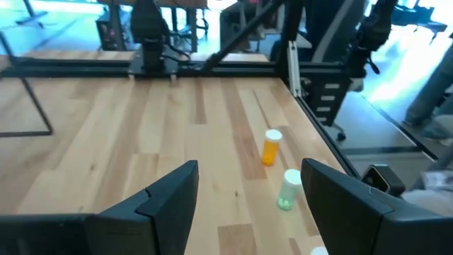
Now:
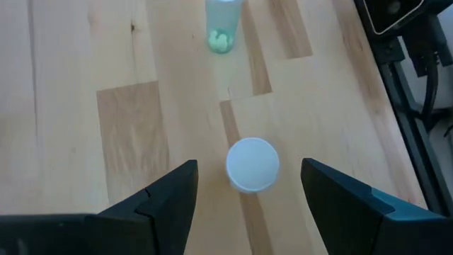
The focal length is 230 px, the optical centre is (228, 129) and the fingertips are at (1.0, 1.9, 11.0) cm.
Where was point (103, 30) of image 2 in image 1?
[221, 194]
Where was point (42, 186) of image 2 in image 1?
out of view
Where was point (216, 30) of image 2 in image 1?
[282, 198]
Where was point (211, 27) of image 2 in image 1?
[279, 196]
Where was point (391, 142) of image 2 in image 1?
out of view
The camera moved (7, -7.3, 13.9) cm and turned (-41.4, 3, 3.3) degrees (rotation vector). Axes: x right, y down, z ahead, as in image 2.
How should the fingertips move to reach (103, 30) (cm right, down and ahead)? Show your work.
Same point in image 1: (221, 194)
Lens distortion: small
Corrected for the turn = (221, 194) rotated by (41.4, -3, -3.3) degrees = (206, 19)
Parallax in x = 206 − 103 = 103 px
Pixels from centre = 206 − 228 = -22 px
Depth = (focal length × move right − pixels from centre × move ahead) ÷ parallax = (230 × 7 − (-22) × 13.9) ÷ 103 = (1610 − (-305.8)) ÷ 103 = 1915.8 ÷ 103 = 18.6 cm
Right of the camera ≈ -10.2 cm
Down from the camera ≈ -8.2 cm
Offset = (right, down, depth) − fingertips = (-10.2, -8.2, 18.6) − (1.0, 1.9, 11.0) = (-11.2, -10.1, 7.6) cm
Between the fingers? no
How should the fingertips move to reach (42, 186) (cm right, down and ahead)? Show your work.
Same point in image 1: out of view, so can't triangulate
Depth by eye ≈ 15.9 cm
Right of the camera ≈ -13.1 cm
Down from the camera ≈ 4.0 cm
Offset = (right, down, depth) − fingertips = (-13.1, 4.0, 15.9) − (1.0, 1.9, 11.0) = (-14.1, 2.1, 4.9) cm
Between the fingers? no
